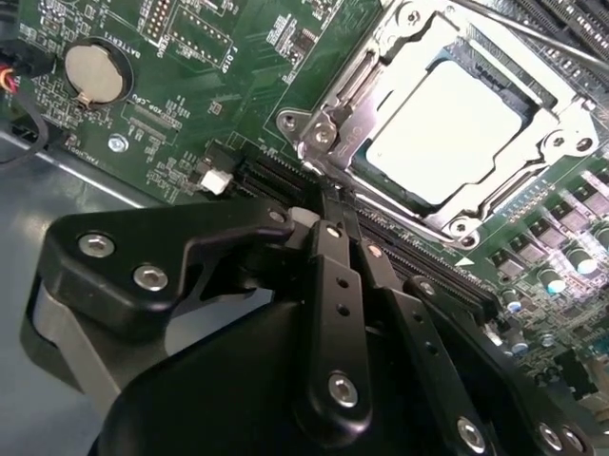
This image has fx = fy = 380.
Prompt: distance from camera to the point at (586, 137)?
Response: 13.5 centimetres.

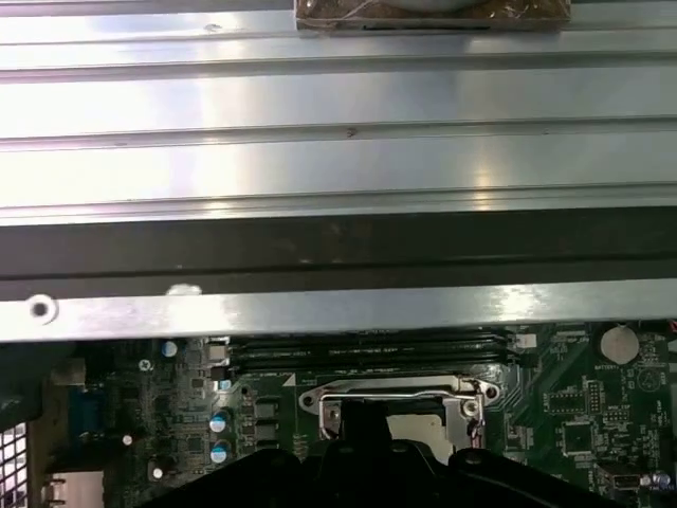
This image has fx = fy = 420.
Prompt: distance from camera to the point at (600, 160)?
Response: 25.1 centimetres.

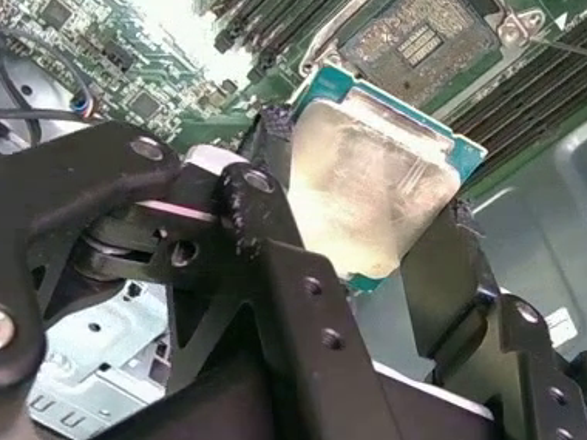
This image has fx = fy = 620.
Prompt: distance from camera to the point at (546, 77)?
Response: 29.7 centimetres.

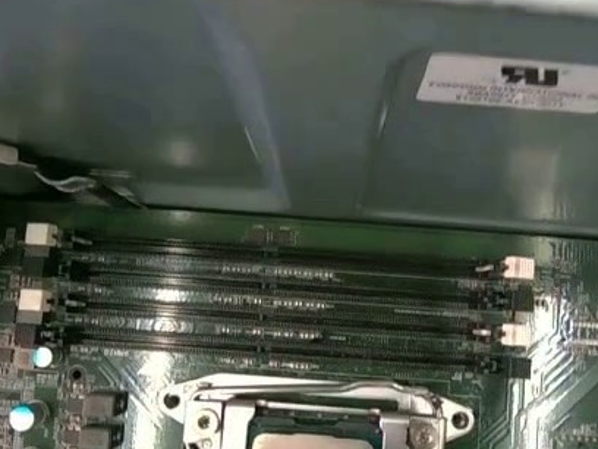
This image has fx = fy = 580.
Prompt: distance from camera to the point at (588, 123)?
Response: 9.8 centimetres.

